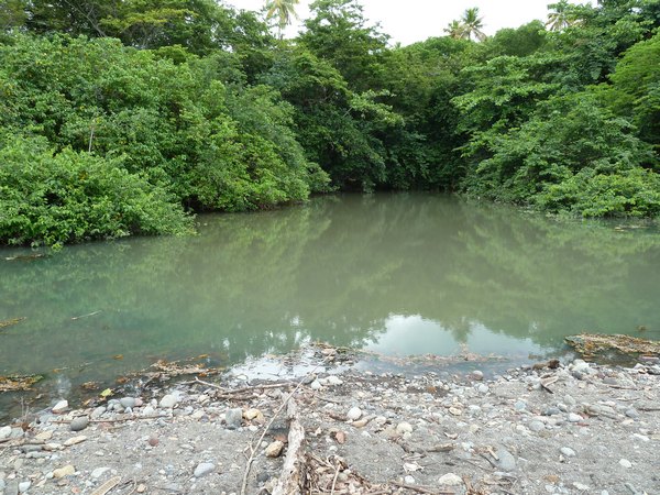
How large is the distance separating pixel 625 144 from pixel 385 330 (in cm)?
1382

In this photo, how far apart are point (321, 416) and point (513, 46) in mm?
24556

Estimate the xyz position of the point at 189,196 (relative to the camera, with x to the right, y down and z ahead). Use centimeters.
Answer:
(-395, -144, 1330)

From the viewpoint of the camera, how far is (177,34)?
58.9 ft

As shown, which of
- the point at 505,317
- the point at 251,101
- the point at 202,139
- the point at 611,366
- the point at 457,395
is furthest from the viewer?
the point at 251,101

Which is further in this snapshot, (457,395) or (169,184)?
(169,184)

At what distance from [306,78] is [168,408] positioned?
1825 cm

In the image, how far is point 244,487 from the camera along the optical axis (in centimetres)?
237

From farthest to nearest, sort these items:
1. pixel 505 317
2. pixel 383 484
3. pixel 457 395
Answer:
pixel 505 317, pixel 457 395, pixel 383 484

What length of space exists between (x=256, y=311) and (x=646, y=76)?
15.5m

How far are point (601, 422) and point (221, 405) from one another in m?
2.55

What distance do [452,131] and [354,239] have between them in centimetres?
1681

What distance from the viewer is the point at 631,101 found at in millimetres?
15344

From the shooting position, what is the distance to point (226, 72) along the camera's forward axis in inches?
621

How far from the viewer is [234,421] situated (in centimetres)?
301

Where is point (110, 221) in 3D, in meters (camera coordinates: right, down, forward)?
(-4.27, -0.50, 9.20)

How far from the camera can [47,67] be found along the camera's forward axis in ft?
35.1

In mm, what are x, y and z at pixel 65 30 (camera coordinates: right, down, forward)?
(-9248, -7595, 16516)

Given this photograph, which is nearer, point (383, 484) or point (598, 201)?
point (383, 484)

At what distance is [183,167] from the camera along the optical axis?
1266 cm

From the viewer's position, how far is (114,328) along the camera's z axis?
5.06 m

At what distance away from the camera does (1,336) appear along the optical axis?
4.73 metres
